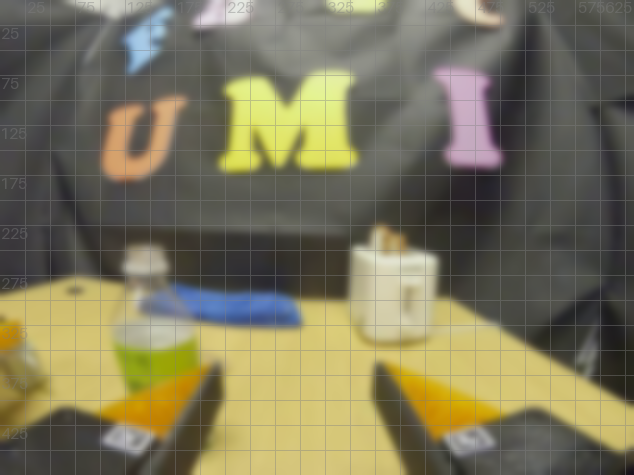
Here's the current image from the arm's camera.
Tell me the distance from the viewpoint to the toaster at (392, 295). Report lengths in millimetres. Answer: 456 mm.
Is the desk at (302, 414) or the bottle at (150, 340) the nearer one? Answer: The bottle.
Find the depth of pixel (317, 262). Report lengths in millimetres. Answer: 717 mm.
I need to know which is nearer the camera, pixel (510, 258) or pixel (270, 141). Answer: Pixel (510, 258).
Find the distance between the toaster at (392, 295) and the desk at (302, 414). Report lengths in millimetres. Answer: 254 mm.
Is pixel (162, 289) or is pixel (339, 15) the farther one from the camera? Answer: Pixel (339, 15).
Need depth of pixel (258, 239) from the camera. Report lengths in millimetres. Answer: 727 mm.
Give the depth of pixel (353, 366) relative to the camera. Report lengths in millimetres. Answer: 396 mm.
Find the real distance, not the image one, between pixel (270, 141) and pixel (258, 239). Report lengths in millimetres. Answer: 289 mm.
